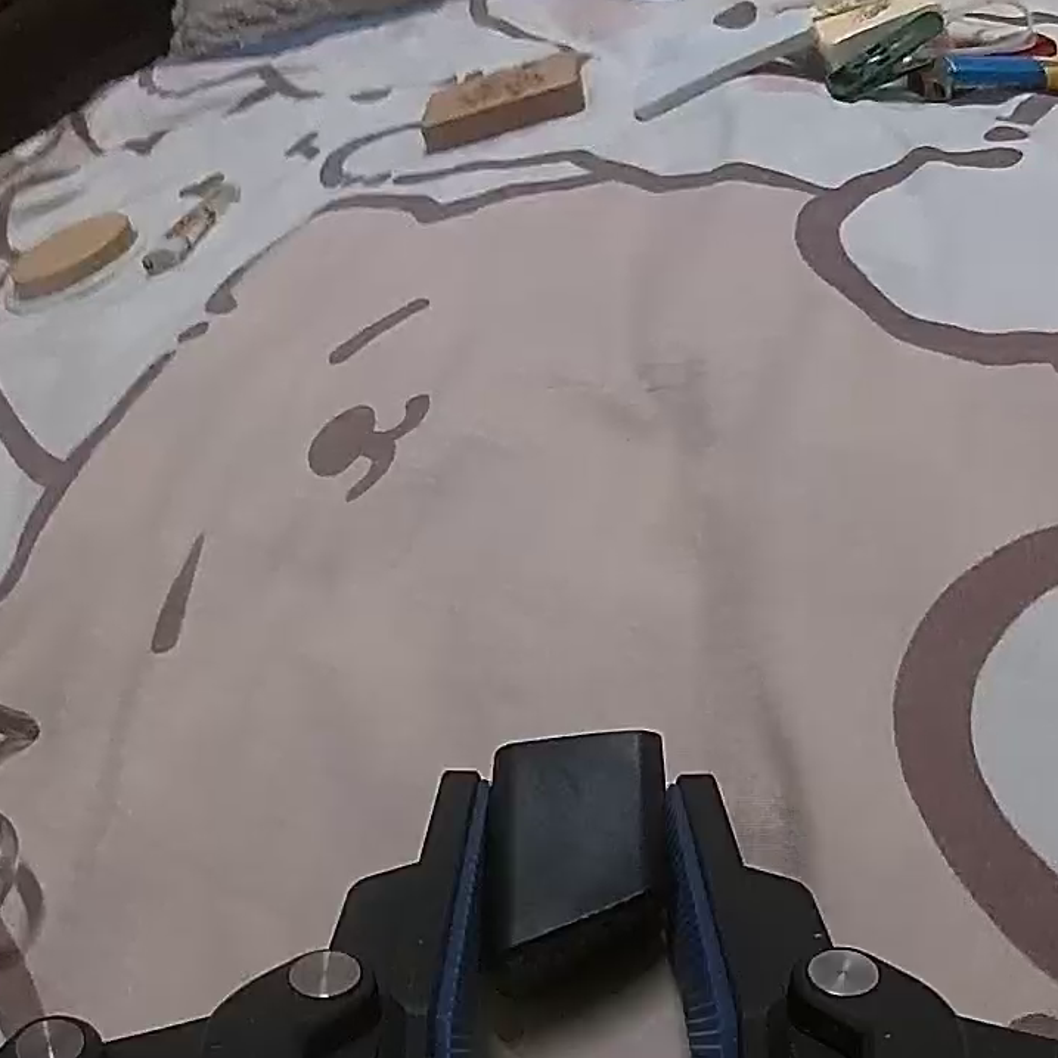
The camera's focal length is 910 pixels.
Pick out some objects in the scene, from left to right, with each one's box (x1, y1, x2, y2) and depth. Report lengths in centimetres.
- round wooden lid: [10, 212, 136, 300], 37.3 cm
- brown wooden block: [421, 52, 586, 152], 36.9 cm

